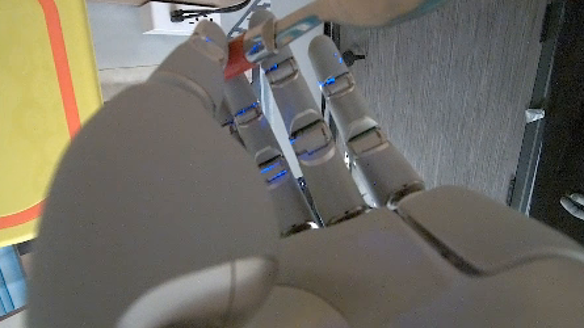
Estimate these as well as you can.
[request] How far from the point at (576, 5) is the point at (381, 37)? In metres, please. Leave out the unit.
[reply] 0.76
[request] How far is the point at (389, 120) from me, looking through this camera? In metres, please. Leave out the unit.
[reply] 1.83
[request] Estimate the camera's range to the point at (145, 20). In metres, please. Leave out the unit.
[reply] 0.53
